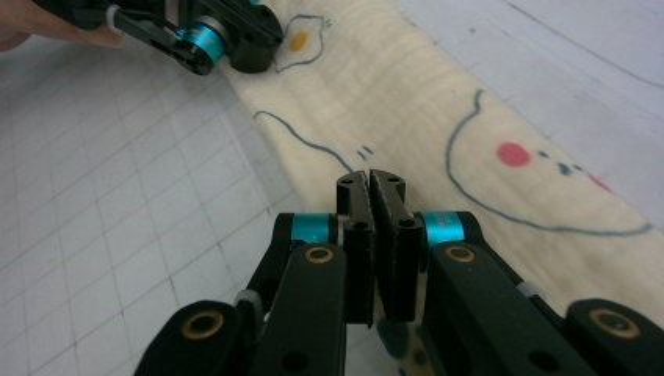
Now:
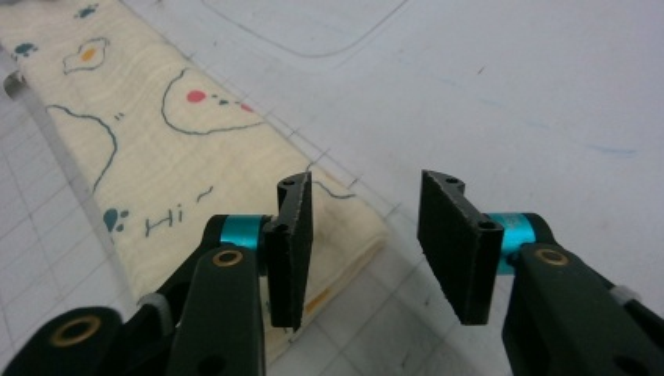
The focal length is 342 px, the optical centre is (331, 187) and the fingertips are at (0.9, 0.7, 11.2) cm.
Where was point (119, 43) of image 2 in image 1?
[346, 25]
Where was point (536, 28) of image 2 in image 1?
out of view
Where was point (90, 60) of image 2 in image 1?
[301, 49]
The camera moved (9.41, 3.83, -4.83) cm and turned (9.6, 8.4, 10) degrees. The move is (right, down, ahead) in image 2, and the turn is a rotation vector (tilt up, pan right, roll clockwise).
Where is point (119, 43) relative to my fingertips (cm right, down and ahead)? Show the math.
Match in image 1: (346, 25)
Lens distortion: small
With the camera's turn undone = (346, 25) rotated by (-9.6, -8.4, -10) degrees = (274, 93)
Disparity in x = 274 - 119 = 155 px
Pixels from centre = 274 - 331 = -57 px
Depth = (focal length * move right - pixels from centre * move ahead) / disparity = (342 * 9.41 - (-57) * (-4.83)) / 155 = (3218.22 - 275.31) / 155 = 2942.91 / 155 = 19.0 cm
Right of the camera ~ -11.9 cm
Down from the camera ~ -8.1 cm
From the fingertips = (right, down, depth) - fingertips = (-11.9, -8.1, 19.0) - (0.9, 0.7, 11.2) = (-12.8, -8.8, 7.8) cm
If I closed now, would that point be between the fingertips? no
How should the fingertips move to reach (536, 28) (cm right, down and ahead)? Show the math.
Match in image 1: out of view, so can't triangulate
Estimated depth ~ 14.6 cm
Right of the camera ~ 8.9 cm
Down from the camera ~ -6.9 cm
From the fingertips = (right, down, depth) - fingertips = (8.9, -6.9, 14.6) - (0.9, 0.7, 11.2) = (8.0, -7.6, 3.4) cm
If I closed now, would that point be between the fingertips? no
